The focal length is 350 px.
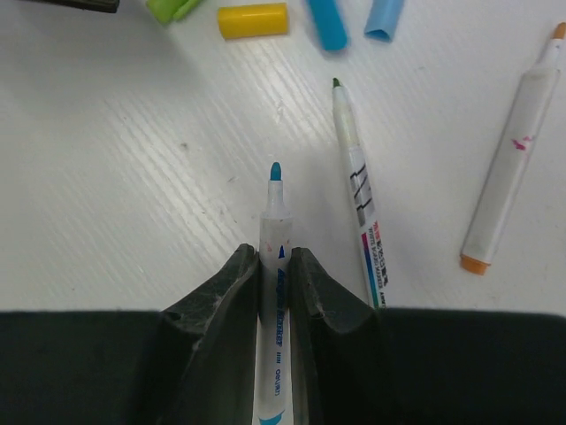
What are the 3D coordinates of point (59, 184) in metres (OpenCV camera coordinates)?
(-0.112, -0.013, 0.174)

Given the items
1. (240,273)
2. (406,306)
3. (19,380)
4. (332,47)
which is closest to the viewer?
(19,380)

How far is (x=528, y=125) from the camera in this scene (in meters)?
0.146

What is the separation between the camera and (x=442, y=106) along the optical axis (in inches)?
6.15

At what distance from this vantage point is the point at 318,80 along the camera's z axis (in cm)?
15.8

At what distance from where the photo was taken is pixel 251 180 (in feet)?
0.547

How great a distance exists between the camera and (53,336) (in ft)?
0.104

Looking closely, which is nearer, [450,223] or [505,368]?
[505,368]

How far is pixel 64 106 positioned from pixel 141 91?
4.1 cm

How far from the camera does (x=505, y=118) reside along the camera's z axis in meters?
0.155

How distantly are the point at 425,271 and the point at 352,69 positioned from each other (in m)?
0.101

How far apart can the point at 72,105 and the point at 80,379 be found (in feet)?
0.576

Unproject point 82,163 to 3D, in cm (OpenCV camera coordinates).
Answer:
(-9.9, -2.3, 17.2)

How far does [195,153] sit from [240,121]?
0.027m

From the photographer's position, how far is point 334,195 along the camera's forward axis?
0.165 meters

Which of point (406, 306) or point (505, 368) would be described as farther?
point (406, 306)

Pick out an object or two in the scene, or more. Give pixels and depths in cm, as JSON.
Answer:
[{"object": "orange-ended pen", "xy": [513, 177], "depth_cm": 14.8}, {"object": "uncapped green-tipped pen", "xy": [358, 190], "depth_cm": 15.6}]

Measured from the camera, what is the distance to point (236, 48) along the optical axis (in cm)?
15.9
